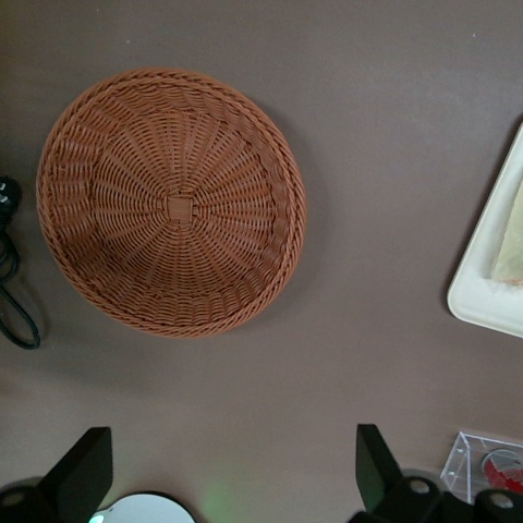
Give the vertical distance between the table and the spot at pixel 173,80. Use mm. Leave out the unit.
54

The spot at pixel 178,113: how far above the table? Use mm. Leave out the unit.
15

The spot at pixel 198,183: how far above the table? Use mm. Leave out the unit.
15

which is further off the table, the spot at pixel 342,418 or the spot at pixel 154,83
spot at pixel 154,83

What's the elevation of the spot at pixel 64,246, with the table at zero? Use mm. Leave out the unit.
49

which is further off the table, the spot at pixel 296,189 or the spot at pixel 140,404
spot at pixel 296,189

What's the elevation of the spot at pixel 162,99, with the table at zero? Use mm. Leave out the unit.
30

